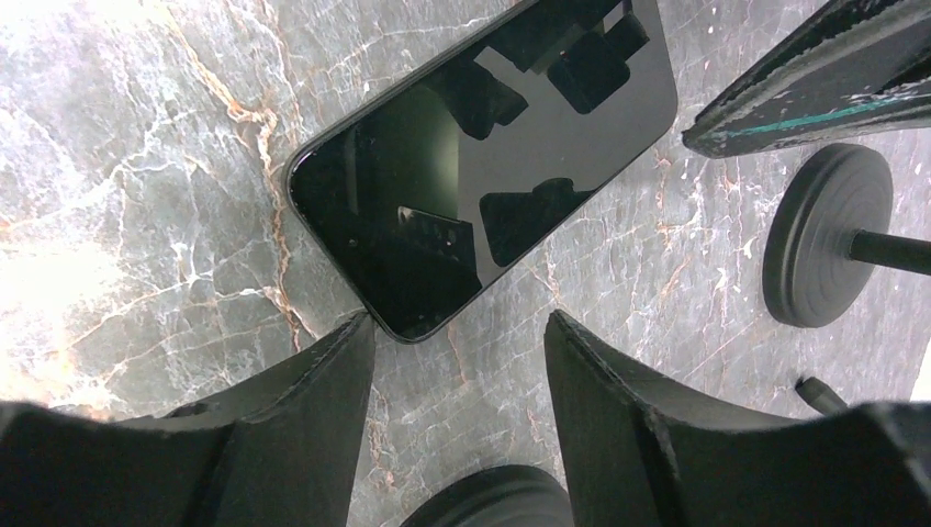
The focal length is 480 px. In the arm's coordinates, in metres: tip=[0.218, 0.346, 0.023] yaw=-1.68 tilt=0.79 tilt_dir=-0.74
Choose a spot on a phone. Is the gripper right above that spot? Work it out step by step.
Phone: pixel (435, 186)
Where the gripper would land: (438, 305)
Offset right in the picture ≈ 0.000 m
Offset up in the picture ≈ 0.040 m
Picture right, in the arm's axes = (cos(yaw), sin(yaw)) = (cos(-1.68), sin(-1.68)) = (-0.109, -0.994)
Picture up, in the arm's axes = (-sin(yaw), cos(yaw)) = (0.994, -0.109)
Move = offset right × picture right + offset up × picture up = 0.000 × (-0.109, -0.994) + 0.040 × (0.994, -0.109) = (0.040, -0.004) m
Goal = tip + move = (0.218, 0.346) + (0.040, -0.004) = (0.258, 0.342) m
Length of the move = √(0.040² + (-0.004)²) = 0.040 m
Lined up (within 0.02 m)? 0.040 ≥ 0.02, so no
